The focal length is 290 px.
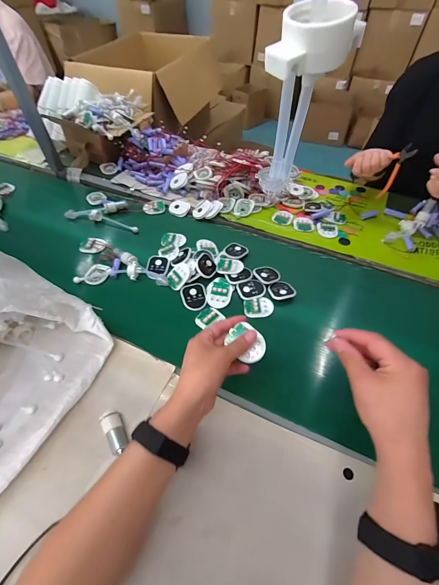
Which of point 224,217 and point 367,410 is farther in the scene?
point 224,217

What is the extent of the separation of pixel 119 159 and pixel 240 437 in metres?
0.912

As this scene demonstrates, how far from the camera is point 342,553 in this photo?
1.091 ft

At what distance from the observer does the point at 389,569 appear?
256mm

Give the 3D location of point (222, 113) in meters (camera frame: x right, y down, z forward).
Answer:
(0.025, -1.479, 2.372)

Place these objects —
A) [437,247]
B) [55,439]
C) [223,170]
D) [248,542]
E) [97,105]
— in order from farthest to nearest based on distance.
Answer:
[97,105], [223,170], [437,247], [55,439], [248,542]

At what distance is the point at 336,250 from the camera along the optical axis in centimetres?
68.8

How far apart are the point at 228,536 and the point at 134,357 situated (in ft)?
0.922

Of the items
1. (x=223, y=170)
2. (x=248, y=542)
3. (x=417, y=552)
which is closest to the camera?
(x=417, y=552)

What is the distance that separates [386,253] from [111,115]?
0.910 meters

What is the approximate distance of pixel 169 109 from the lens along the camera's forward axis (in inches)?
54.49

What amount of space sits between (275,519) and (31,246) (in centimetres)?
100.6

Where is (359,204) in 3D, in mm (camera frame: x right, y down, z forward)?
(396, -251, 814)

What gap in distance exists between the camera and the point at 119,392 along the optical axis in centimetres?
45.4

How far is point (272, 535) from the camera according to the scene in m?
0.358

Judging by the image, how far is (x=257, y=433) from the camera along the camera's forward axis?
1.418 ft

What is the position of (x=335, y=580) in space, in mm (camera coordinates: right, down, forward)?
(129, 320, 318)

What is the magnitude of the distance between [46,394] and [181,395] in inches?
10.64

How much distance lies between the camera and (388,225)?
767 millimetres

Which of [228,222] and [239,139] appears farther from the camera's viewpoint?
[239,139]

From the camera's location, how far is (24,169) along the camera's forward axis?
1029 mm

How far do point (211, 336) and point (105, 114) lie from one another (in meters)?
0.886

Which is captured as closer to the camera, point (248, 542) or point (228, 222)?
point (248, 542)
